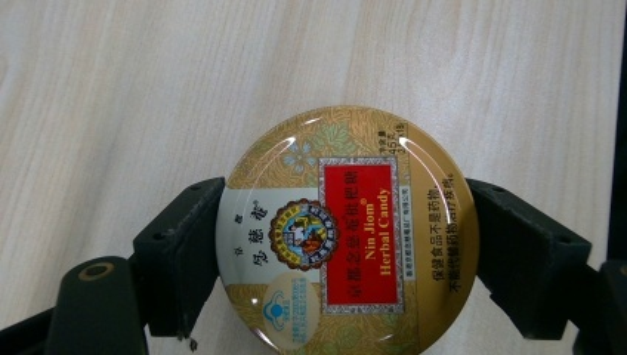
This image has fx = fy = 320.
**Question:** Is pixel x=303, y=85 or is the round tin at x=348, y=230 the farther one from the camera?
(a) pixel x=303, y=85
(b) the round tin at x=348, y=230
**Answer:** (a) pixel x=303, y=85

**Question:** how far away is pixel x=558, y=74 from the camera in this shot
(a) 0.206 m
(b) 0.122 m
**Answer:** (b) 0.122 m

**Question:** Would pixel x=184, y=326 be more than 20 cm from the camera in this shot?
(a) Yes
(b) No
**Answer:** (b) No

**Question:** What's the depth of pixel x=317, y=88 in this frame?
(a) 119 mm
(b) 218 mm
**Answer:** (a) 119 mm

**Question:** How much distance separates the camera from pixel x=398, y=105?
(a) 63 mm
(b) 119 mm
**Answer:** (b) 119 mm

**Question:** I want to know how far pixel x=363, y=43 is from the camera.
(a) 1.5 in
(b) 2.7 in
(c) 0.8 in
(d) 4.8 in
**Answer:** (d) 4.8 in

